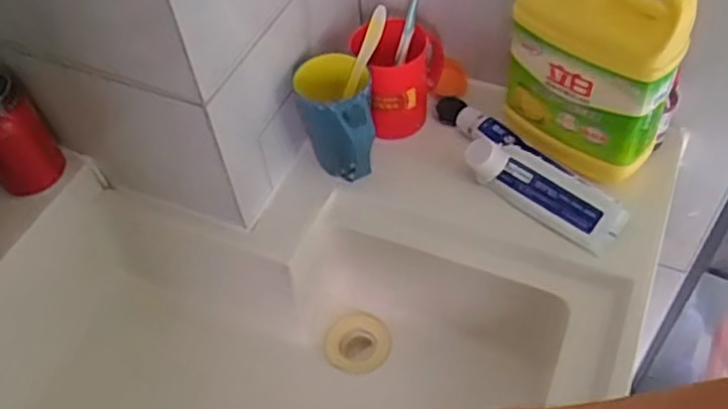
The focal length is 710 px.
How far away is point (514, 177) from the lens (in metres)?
0.701

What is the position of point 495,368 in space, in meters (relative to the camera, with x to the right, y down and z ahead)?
(0.135, 0.169, 0.728)

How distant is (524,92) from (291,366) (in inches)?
15.21

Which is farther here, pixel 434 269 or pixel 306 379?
pixel 306 379

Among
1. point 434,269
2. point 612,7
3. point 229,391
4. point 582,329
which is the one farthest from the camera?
point 229,391

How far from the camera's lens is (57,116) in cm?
70.2

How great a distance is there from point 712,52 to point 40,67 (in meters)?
0.616

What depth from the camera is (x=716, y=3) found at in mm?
609

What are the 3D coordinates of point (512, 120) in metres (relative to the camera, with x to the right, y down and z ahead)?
(0.154, -0.087, 0.734)

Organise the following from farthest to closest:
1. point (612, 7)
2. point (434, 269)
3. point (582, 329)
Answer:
point (434, 269) → point (582, 329) → point (612, 7)

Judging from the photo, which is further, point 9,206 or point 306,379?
point 306,379

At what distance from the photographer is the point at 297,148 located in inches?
29.45

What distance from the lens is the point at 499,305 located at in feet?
2.268

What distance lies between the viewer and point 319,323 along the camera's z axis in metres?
0.776

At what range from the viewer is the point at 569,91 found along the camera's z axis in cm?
64.3

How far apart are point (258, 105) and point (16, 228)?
0.892 feet

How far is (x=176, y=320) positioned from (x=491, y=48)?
474mm

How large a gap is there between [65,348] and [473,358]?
0.427 metres

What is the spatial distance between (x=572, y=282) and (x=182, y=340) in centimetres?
41.7

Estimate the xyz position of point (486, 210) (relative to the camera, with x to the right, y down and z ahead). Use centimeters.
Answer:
(12.3, 0.6, 70.9)

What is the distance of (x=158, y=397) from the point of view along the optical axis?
2.544 feet

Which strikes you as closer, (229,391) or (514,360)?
(514,360)

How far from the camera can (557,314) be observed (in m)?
0.656
